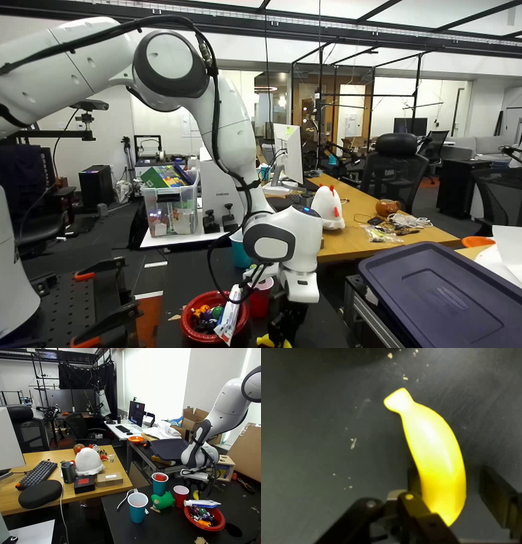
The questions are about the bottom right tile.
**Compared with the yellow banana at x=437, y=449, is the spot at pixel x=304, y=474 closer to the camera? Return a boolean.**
false

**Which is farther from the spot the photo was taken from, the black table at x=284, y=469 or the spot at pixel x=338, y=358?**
the black table at x=284, y=469

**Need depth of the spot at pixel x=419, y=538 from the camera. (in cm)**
8.9 centimeters

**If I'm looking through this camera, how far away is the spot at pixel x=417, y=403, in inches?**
6.5 inches

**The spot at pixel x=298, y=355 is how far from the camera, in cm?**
17.1 centimeters

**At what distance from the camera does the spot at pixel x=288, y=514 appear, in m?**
0.207 meters

